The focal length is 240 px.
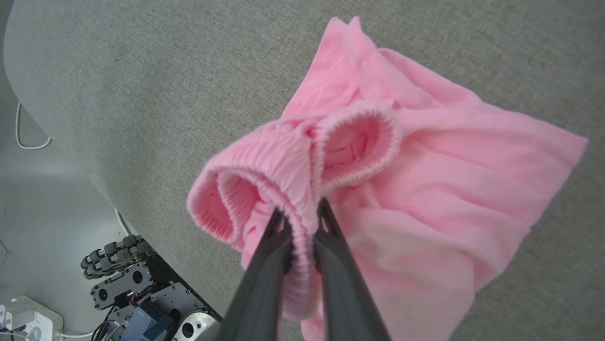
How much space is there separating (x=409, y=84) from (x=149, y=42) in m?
0.213

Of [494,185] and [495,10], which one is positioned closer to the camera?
[494,185]

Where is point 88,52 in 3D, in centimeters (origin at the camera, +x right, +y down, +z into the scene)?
(-21.5, -11.9, 23.2)

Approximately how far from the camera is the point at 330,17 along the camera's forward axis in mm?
161

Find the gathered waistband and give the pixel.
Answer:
(289,177)

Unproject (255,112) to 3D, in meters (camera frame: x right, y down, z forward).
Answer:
(-0.034, -0.042, 0.173)

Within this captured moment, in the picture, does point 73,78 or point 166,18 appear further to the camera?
point 73,78

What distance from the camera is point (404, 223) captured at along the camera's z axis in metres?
0.121

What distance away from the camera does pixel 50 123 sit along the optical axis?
0.884 feet

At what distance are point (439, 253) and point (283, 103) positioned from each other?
129 mm

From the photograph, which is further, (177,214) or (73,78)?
(73,78)

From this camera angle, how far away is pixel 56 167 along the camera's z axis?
761 millimetres

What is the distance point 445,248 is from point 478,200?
29mm

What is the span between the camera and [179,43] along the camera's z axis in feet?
0.630

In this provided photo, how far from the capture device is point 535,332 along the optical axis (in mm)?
127

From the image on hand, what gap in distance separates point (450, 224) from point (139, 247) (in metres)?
0.502

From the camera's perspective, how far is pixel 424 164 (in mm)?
128

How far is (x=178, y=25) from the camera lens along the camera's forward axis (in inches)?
7.60
